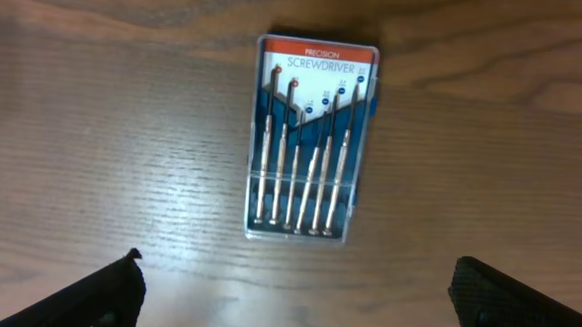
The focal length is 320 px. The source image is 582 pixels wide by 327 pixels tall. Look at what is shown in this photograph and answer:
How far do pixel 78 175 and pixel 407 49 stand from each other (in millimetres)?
237

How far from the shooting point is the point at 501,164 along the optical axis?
0.716ft

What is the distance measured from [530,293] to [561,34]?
0.640 ft

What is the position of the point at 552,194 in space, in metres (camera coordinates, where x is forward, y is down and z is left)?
(0.225, 0.022, -0.186)

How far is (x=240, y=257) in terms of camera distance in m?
0.247

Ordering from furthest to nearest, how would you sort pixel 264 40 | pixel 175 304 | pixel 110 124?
pixel 175 304 → pixel 110 124 → pixel 264 40

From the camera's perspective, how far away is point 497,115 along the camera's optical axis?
20.8cm

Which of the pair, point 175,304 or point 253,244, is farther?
point 175,304

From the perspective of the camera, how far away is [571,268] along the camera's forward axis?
244 mm

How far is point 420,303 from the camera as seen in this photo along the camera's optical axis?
0.257m

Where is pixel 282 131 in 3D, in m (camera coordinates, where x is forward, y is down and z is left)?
(0.207, -0.020, 0.006)

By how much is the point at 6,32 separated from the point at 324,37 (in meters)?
0.195

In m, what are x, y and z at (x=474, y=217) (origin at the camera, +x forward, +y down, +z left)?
(0.231, 0.039, -0.133)

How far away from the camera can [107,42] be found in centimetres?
19.9

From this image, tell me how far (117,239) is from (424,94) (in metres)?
0.242

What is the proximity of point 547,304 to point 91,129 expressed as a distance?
0.247 m

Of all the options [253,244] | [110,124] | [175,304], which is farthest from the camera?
[175,304]

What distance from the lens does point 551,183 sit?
22.2 cm

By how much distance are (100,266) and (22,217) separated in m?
0.067

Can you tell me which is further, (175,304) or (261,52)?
(175,304)

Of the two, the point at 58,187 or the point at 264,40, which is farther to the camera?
the point at 58,187

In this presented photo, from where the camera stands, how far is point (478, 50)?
0.195 meters

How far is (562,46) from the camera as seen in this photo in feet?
0.634
